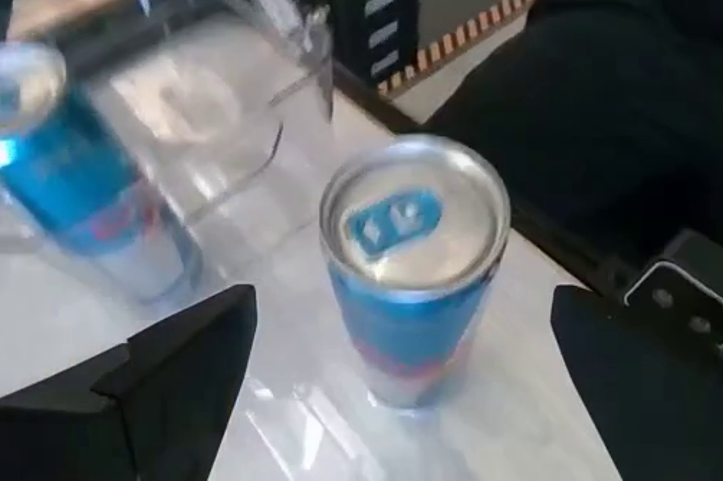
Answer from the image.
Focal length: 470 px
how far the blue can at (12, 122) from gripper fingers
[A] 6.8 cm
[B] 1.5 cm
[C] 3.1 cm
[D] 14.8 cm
D
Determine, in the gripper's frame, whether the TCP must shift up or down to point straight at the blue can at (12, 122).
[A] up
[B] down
A
